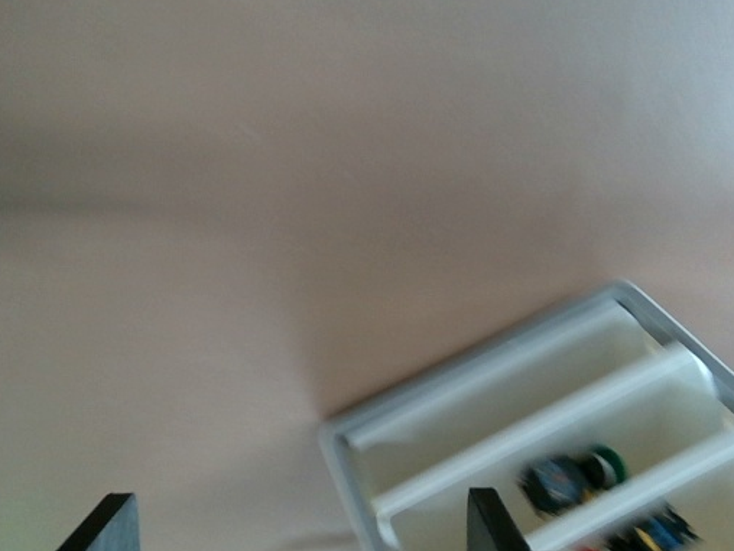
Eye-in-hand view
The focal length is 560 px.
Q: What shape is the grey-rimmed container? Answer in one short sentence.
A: It looks rectangular with rounded corners.
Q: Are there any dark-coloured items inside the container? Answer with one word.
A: Yes
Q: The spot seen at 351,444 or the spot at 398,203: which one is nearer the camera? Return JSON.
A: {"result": "spot at 398,203"}
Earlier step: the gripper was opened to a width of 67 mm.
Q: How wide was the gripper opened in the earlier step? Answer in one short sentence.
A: The gripper was opened to 67 mm.
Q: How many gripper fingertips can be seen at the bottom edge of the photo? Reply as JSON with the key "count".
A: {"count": 2}
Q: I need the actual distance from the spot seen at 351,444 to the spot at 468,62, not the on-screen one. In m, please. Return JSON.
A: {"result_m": 0.295}
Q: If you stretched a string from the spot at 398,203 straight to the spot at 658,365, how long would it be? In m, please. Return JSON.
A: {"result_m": 0.224}
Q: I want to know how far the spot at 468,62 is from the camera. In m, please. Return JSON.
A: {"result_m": 0.294}
